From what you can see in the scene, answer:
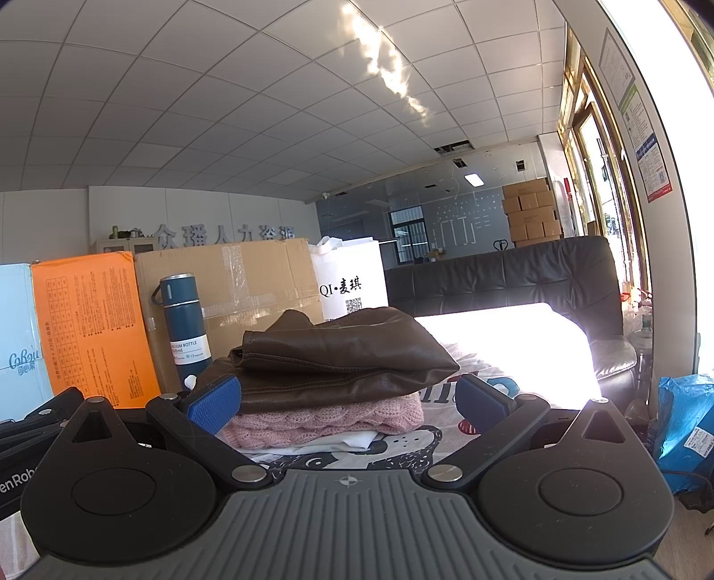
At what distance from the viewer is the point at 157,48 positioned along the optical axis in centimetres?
146.6

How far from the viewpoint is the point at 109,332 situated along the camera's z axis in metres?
0.442

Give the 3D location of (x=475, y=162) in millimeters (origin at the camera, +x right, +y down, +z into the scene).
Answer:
(2245, -2326, 5157)

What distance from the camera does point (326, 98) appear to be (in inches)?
109.27

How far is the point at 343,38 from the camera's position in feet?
6.168

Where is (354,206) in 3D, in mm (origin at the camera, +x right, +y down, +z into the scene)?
(149, -1673, 6072)

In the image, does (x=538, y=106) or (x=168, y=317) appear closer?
(x=168, y=317)

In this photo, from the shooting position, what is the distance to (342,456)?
27.1 centimetres

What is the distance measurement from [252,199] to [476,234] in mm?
3877

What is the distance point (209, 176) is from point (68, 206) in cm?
197.9

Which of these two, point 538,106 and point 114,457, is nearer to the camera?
point 114,457

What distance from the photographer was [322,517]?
0.046 metres

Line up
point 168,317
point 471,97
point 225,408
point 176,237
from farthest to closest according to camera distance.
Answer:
point 176,237
point 471,97
point 168,317
point 225,408

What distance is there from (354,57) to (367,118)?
1188 millimetres

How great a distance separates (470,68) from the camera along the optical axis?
7.806 ft

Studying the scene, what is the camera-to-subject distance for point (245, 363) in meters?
0.273

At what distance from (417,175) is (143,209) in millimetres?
4431

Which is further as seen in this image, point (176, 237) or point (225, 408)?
point (176, 237)

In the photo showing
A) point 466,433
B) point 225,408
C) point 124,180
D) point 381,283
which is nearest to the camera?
point 225,408

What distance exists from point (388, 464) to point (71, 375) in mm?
487

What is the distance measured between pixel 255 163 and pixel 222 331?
4.026 meters

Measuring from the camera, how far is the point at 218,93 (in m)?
2.283

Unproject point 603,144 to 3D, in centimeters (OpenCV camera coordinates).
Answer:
(241.9, -143.4, 219.0)
